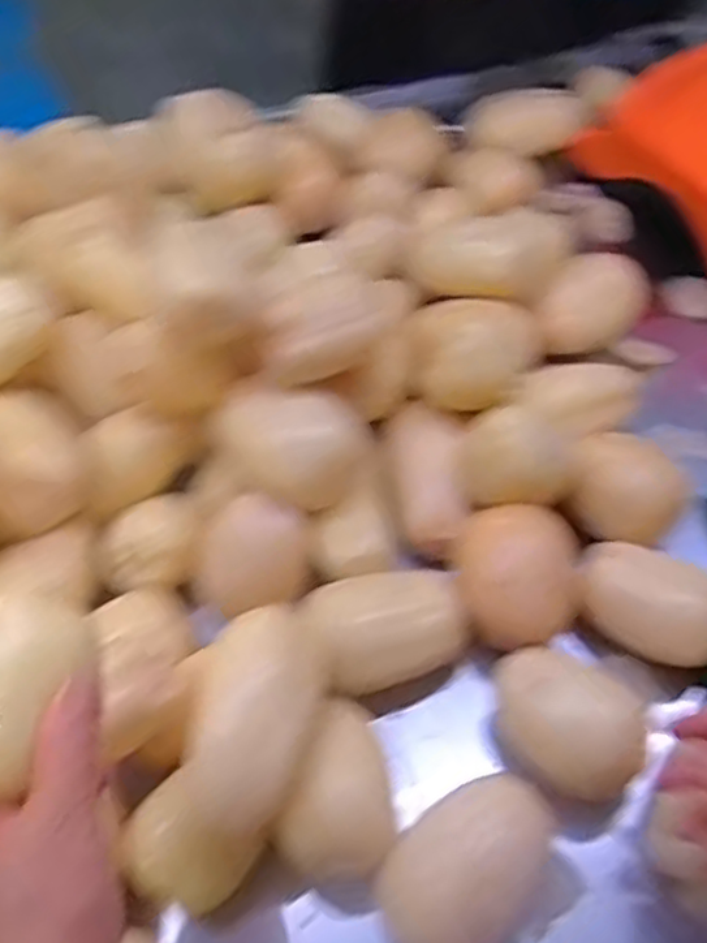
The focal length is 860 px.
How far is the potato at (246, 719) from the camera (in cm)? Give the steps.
Endpoints: (286, 606), (222, 830)
Real size ≈ 14.5 cm
Apparent size = √((286 - 222)² + (830 - 606)²) = 233 px
Depth = focal length × real size / apparent size = 860 × 14.5 / 233 = 53.5 cm
